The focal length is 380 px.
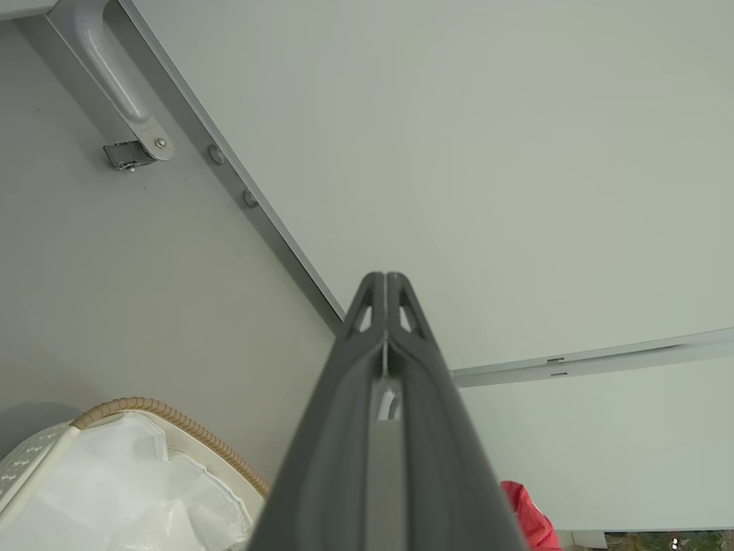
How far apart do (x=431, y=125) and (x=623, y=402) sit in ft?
2.65

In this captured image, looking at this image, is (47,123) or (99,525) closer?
(99,525)

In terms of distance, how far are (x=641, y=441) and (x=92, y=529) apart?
1.17 meters

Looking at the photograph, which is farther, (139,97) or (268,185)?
(268,185)

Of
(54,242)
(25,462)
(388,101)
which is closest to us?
(25,462)

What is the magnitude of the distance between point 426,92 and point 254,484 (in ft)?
1.82

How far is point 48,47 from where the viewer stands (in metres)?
0.47

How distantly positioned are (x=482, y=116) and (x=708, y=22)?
0.906ft

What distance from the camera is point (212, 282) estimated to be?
0.64m

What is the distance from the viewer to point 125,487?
397 millimetres

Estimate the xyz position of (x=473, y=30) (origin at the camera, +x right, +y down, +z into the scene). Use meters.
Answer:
(0.136, -0.312, 0.452)

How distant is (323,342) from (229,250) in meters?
0.32

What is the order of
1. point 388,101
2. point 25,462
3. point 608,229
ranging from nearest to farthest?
1. point 25,462
2. point 388,101
3. point 608,229

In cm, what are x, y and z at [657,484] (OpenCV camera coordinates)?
(86.9, 62.6, 107.2)

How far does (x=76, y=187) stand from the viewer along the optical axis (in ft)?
1.55

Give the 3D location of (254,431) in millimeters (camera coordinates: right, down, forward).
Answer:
(-191, 266, 641)

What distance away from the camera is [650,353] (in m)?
0.77

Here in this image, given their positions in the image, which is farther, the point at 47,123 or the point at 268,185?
the point at 268,185

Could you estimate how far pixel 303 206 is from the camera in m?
0.68

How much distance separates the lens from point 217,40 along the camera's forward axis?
1.702ft

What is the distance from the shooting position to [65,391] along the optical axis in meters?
0.41

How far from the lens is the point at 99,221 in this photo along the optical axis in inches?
19.26

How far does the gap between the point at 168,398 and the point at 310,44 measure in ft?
1.73
